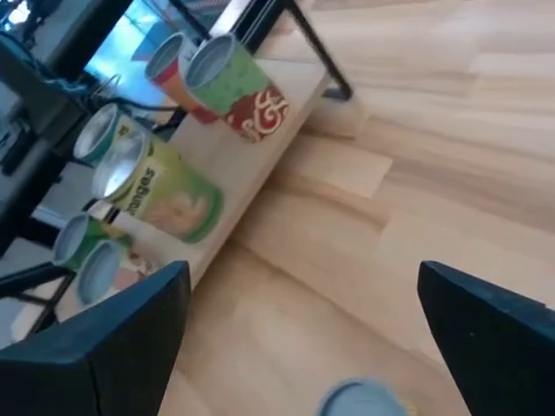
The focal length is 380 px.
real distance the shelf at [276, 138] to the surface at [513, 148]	7.8 in
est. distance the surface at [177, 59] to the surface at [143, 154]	5.5 in
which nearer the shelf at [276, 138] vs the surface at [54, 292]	The shelf at [276, 138]
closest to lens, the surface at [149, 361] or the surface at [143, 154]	The surface at [149, 361]
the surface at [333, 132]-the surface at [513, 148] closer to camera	The surface at [513, 148]
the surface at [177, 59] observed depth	15.2 in
